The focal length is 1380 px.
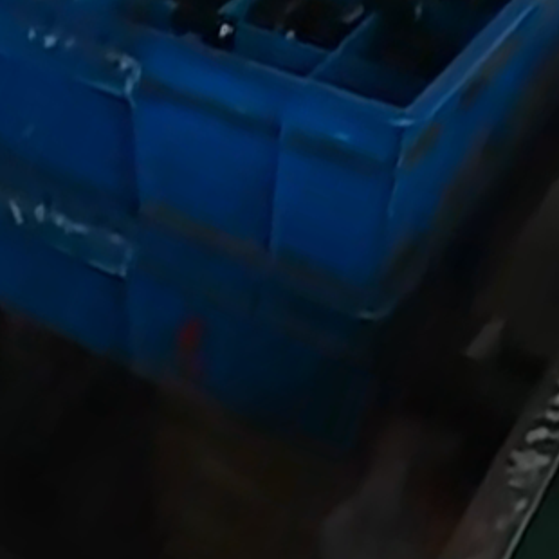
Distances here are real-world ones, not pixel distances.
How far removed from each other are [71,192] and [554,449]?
0.37 meters

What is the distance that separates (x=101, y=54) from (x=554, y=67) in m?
0.34

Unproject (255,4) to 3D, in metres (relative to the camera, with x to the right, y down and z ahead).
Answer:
(-0.015, -0.167, 0.835)

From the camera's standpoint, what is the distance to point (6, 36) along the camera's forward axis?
75.0cm

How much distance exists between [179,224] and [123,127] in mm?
62

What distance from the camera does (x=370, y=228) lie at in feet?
2.24

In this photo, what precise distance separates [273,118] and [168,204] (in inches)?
3.67

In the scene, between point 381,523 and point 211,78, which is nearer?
point 211,78

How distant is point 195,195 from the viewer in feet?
2.43

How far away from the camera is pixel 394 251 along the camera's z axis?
687mm

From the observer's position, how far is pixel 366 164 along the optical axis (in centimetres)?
67.4

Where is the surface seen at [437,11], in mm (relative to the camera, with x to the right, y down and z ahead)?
(98, -167, 871)

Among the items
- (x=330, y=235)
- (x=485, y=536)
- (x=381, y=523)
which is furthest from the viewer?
(x=381, y=523)

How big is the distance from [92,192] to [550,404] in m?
0.35

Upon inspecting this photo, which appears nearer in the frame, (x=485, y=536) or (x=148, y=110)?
(x=485, y=536)

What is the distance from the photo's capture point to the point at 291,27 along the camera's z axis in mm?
813

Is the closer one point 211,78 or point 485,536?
point 485,536

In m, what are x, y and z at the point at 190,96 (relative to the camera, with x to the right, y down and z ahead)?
(-0.046, -0.095, 0.711)

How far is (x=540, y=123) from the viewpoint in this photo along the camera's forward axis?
96.4 centimetres

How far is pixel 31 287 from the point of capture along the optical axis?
0.87m

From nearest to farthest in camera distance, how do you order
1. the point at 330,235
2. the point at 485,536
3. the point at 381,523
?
the point at 485,536
the point at 330,235
the point at 381,523

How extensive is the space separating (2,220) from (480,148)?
0.29 metres

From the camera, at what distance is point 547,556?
467 millimetres
